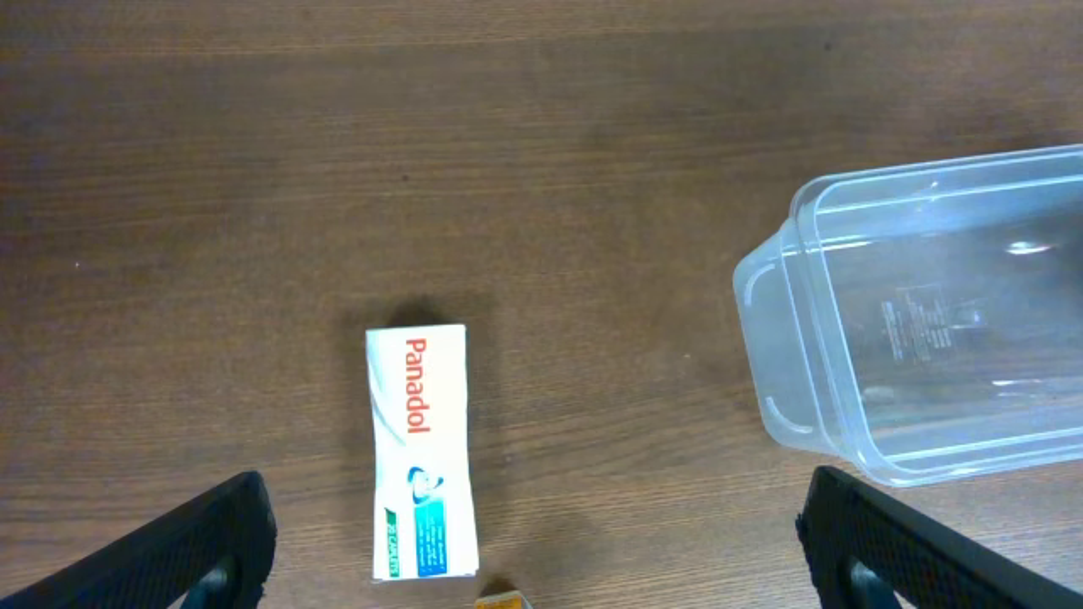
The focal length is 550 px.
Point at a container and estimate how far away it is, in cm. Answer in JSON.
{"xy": [907, 290], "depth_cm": 33.7}
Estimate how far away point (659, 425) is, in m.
0.311
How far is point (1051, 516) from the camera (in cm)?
31.7
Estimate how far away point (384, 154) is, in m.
0.333
